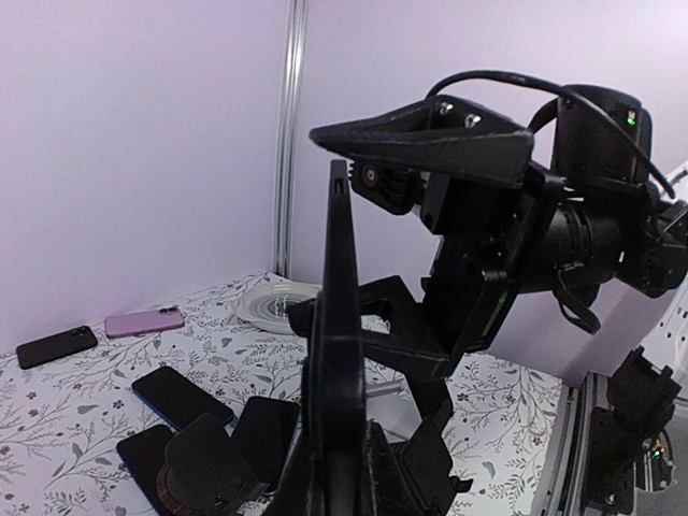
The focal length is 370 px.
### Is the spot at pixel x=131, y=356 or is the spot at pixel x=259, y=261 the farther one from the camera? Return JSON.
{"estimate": "spot at pixel x=259, y=261"}

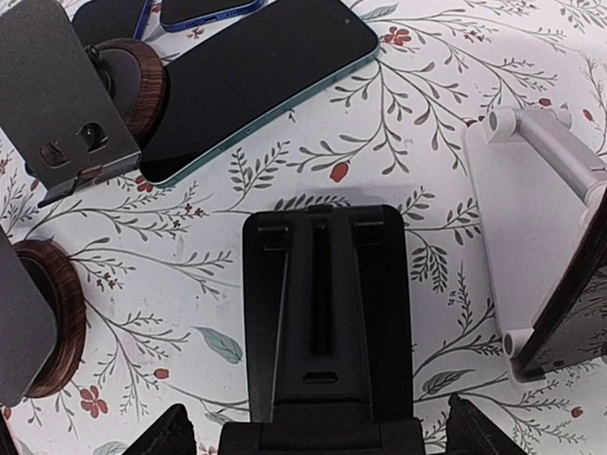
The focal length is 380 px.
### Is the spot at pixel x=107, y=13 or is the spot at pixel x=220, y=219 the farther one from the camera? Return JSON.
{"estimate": "spot at pixel x=107, y=13"}

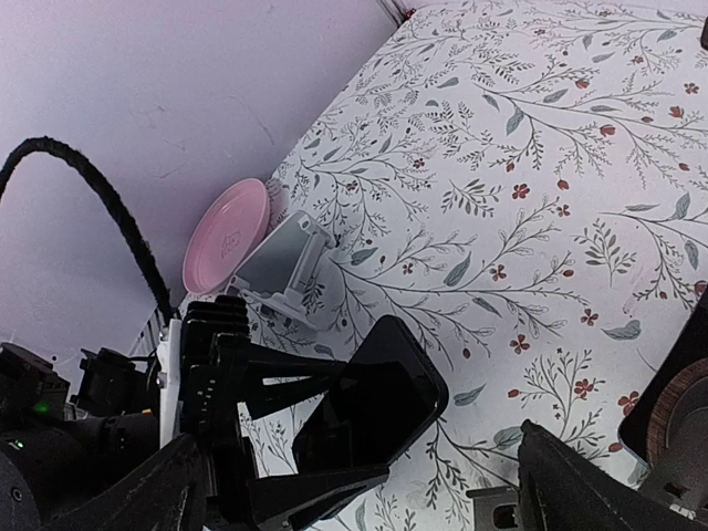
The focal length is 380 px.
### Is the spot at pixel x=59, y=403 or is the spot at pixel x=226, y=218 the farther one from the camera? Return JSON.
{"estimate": "spot at pixel x=226, y=218"}

